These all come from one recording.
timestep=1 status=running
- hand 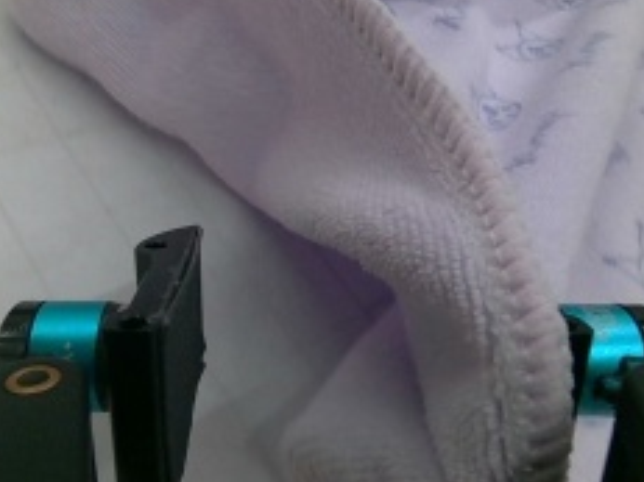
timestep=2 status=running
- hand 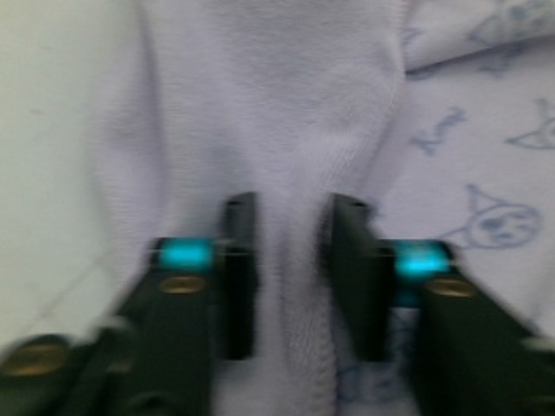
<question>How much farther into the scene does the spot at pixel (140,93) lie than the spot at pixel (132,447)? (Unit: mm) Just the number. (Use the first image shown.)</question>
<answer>64</answer>
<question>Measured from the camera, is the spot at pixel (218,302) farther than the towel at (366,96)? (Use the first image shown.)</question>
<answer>Yes</answer>
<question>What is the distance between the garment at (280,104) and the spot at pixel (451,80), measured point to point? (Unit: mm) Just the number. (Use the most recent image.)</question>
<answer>71</answer>
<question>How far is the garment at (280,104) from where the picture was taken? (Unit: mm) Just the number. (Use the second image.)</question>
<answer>126</answer>
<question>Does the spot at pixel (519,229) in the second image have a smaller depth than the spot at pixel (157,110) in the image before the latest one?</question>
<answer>Yes</answer>
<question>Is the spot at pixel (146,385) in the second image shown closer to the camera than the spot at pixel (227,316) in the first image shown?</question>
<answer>Yes</answer>
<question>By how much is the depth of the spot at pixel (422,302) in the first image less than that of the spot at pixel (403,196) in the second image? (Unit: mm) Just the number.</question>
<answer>26</answer>
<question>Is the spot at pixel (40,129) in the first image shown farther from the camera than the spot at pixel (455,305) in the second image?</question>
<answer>Yes</answer>
